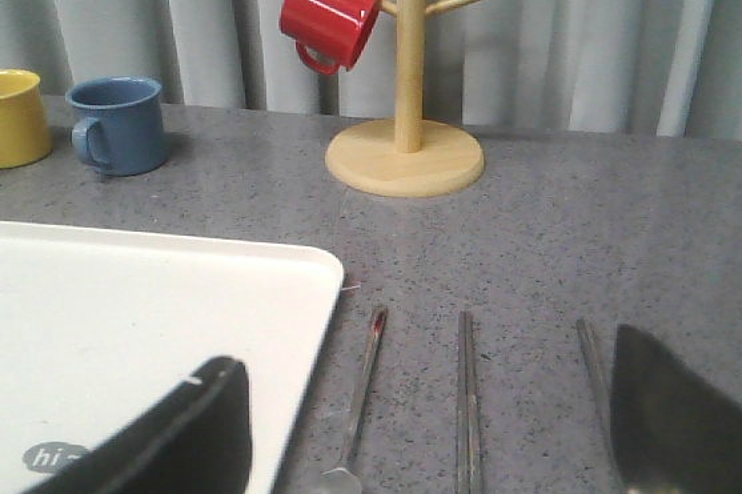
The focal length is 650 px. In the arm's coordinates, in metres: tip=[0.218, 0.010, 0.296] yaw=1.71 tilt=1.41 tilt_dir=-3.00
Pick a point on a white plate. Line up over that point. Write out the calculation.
White plate: pixel (111, 314)
Where the gripper would land: below the picture
Gap right in the picture ≈ -0.203 m
Gap up in the picture ≈ 0.244 m
Picture right, in the arm's axes = (cos(yaw), sin(yaw)) = (cos(1.71), sin(1.71)) = (-0.139, 0.990)
Picture up, in the arm's axes = (-sin(yaw), cos(yaw)) = (-0.990, -0.139)
Move = gap right · picture right + gap up · picture up = -0.203 · (-0.139, 0.990) + 0.244 · (-0.990, -0.139) = (-0.213, -0.235) m
Target = tip + move = (0.218, 0.010) + (-0.213, -0.235) = (0.005, -0.225) m
Distance to move = √((-0.213)² + (-0.235)²) = 0.317 m
Lined up to begin with (within 0.02 m)? 0.317 ≥ 0.02, so no
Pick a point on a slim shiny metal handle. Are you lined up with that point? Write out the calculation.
Slim shiny metal handle: pixel (380, 313)
Where the gripper would land: below the picture
Gap right in the picture ≈ -0.036 m
Gap up in the picture ≈ 0.252 m
Picture right, in the arm's axes = (cos(yaw), sin(yaw)) = (cos(1.71), sin(1.71)) = (-0.139, 0.990)
Picture up, in the arm's axes = (-sin(yaw), cos(yaw)) = (-0.990, -0.139)
Move = gap right · picture right + gap up · picture up = -0.036 · (-0.139, 0.990) + 0.252 · (-0.990, -0.139) = (-0.244, -0.071) m
Target = tip + move = (0.218, 0.010) + (-0.244, -0.071) = (-0.026, -0.061) m
Distance to move = √((-0.244)² + (-0.071)²) = 0.254 m
Lined up (within 0.02 m)? 0.254 ≥ 0.02, so no
